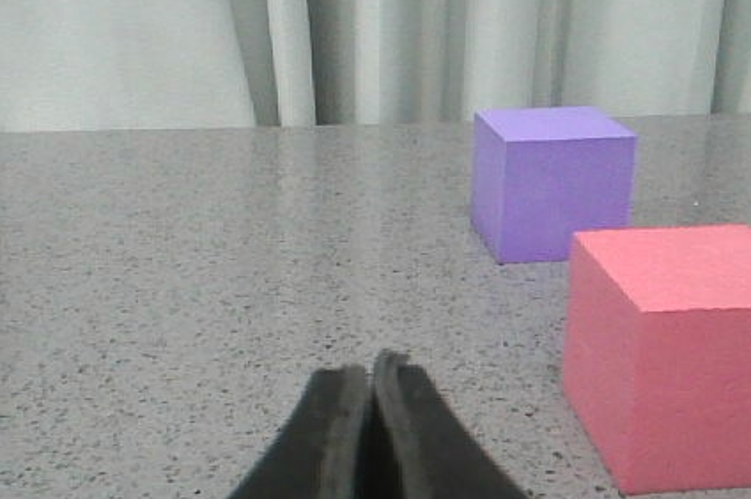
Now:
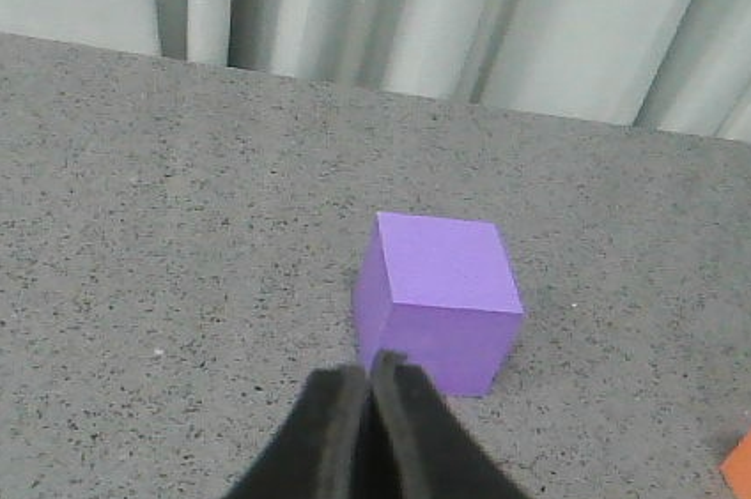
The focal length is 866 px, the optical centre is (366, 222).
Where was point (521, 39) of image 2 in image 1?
[580, 57]
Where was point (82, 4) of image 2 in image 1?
[185, 89]
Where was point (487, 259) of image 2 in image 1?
[590, 118]
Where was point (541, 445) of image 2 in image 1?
hidden
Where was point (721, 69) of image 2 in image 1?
out of view
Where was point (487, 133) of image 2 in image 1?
hidden
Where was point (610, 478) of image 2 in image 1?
out of view
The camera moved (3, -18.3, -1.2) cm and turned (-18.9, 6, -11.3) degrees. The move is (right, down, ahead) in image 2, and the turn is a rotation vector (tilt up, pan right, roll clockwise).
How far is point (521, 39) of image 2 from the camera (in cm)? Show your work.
Same point in image 1: (580, 57)
Lens distortion: small
Corrected for the turn = (580, 57) rotated by (18.9, -6, 11.3) degrees = (566, -218)
Shift in y = -218 - 39 = -257 px
Pixels from centre = -218 - 222 = -440 px
Depth = (focal length * move down - pixels from centre * move ahead) / shift = (866 * (-18.3) - (-440) * (-1.2)) / (-257) = (-15847.8 - 528) / (-257) = -16375.8 / (-257) = 63.7 cm
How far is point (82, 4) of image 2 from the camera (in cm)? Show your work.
Same point in image 1: (185, 89)
Lens distortion: small
Corrected for the turn = (185, 89) rotated by (18.9, -6, 11.3) degrees = (124, -289)
Shift in y = -289 - 4 = -293 px
Pixels from centre = -289 - 222 = -511 px
Depth = (focal length * move down - pixels from centre * move ahead) / shift = (866 * (-18.3) - (-511) * (-1.2)) / (-293) = (-15847.8 - 613.2) / (-293) = -16461 / (-293) = 56.2 cm
